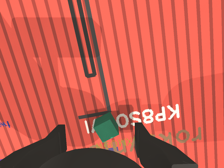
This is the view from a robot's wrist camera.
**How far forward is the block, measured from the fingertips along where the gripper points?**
0.5 centimetres

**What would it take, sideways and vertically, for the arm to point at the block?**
right by 0.5 centimetres, up by 0.6 centimetres

